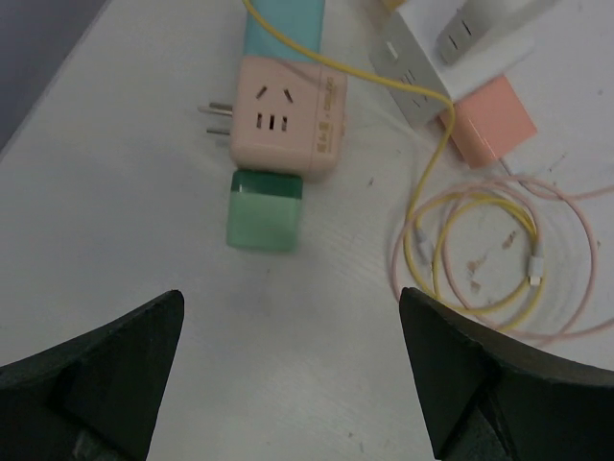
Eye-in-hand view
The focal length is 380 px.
Pick the teal block at (283, 23) as your reference: is the salmon charger to the left or to the right in the frame?
Answer:
right
Select the object farther from the gripper's fingertips: the green plug or the white adapter.
Answer:
white adapter
which direction does the white adapter need to be dragged to reach the pink socket, right or left?
Answer:
left
